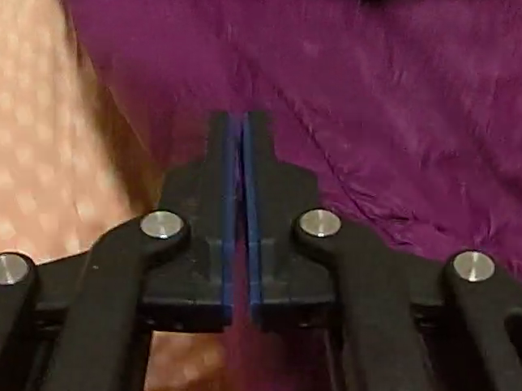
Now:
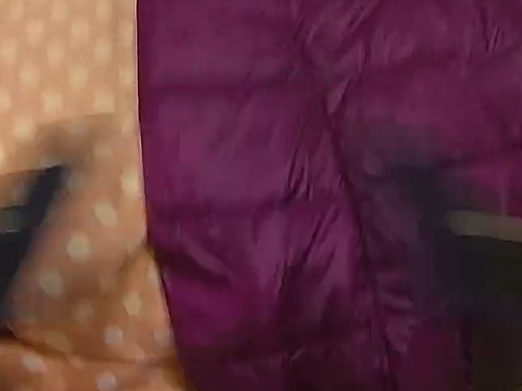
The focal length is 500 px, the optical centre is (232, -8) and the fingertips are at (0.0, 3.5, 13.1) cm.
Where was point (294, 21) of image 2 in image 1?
[222, 91]
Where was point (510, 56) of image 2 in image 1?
[418, 101]
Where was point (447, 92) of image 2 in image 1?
[360, 143]
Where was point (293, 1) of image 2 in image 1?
[220, 72]
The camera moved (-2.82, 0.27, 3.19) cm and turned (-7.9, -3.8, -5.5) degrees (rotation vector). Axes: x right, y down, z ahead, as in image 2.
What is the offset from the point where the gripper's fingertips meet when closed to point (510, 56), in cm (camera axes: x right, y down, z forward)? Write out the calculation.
Match in image 1: (418, 101)
Lens distortion: too large to triangulate
Depth: about 24.8 cm
Right of the camera: about 15.6 cm
Down from the camera: about 3.6 cm
From the fingertips = (right, down, depth) - fingertips = (15.6, 3.6, 24.8) - (0.0, 3.5, 13.1) = (15.6, 0.1, 11.7) cm
Between the fingers? no
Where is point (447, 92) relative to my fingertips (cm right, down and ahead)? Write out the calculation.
Match in image 1: (360, 143)
Lens distortion: too large to triangulate
Depth: about 22.6 cm
Right of the camera: about 10.5 cm
Down from the camera: about 4.9 cm
From the fingertips = (right, down, depth) - fingertips = (10.5, 4.9, 22.6) - (0.0, 3.5, 13.1) = (10.5, 1.4, 9.5) cm
Between the fingers? no
